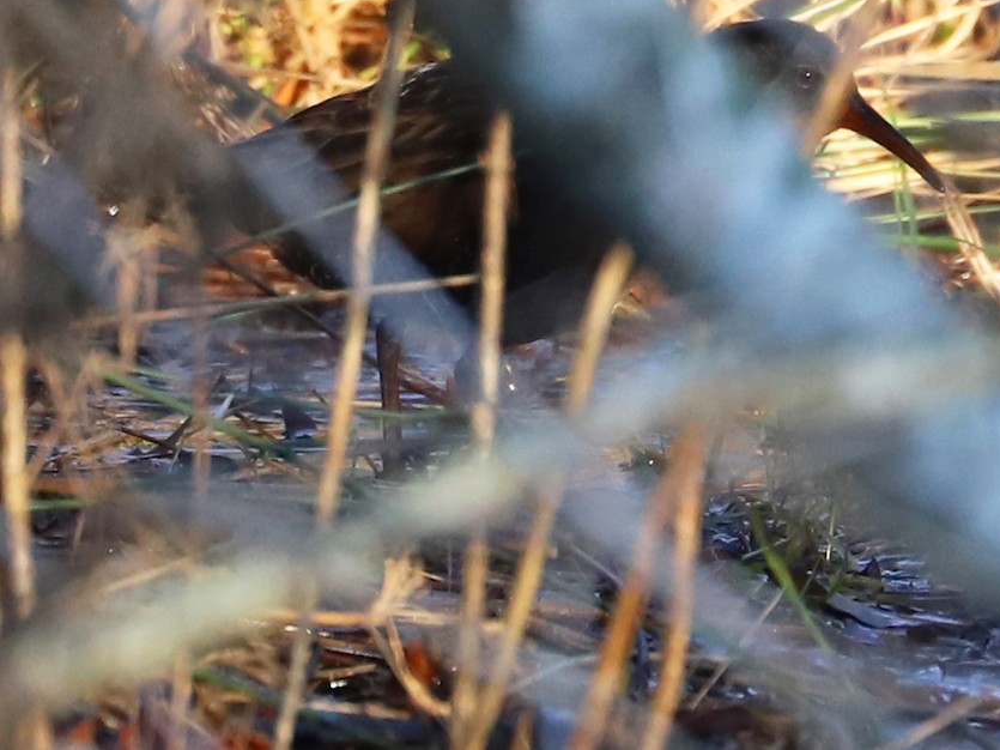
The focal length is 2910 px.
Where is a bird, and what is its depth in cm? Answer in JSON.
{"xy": [454, 185], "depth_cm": 94.5}
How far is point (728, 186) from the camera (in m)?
0.54
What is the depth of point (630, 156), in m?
0.55
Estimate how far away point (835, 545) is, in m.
0.80
